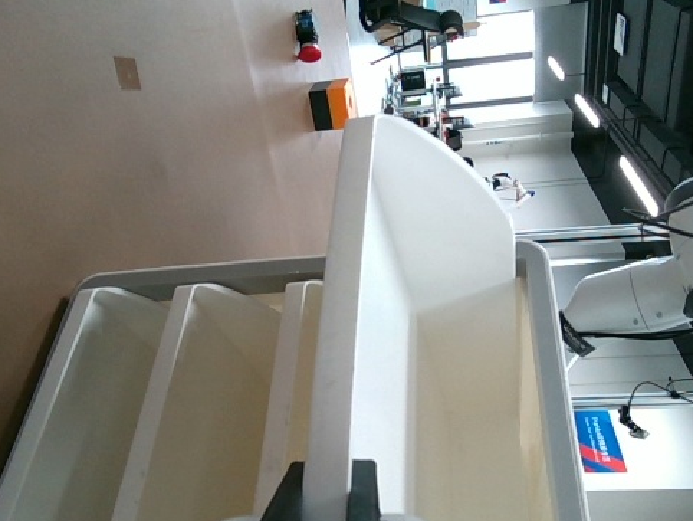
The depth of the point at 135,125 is four hundred forty-three millimetres.
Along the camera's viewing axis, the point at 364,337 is two hundred thirty-one millimetres out.
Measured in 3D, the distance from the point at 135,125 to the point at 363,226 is three hundred seventeen millimetres.
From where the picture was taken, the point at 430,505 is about two hundred seventy-seven millimetres away.
